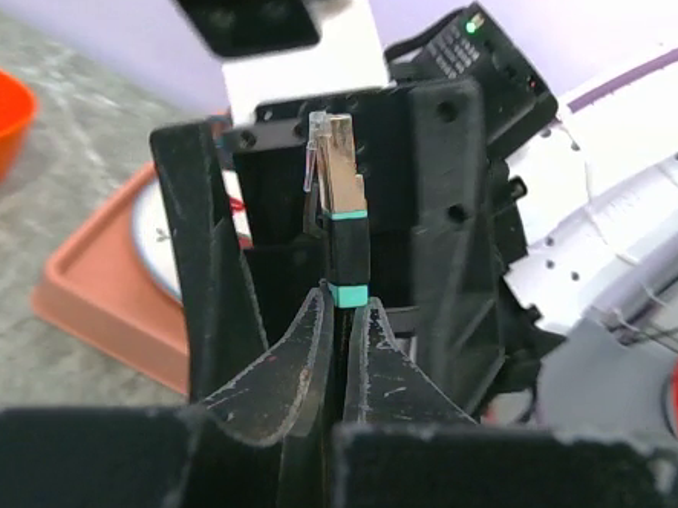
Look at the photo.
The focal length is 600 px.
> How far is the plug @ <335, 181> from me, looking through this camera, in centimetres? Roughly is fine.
13 cm
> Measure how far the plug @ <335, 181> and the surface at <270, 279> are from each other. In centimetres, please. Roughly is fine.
10 cm
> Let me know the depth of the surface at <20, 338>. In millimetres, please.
440 mm
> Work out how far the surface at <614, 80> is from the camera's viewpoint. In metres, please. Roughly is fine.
0.33 m
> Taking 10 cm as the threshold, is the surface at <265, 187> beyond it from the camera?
yes
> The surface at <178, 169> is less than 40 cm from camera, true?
yes
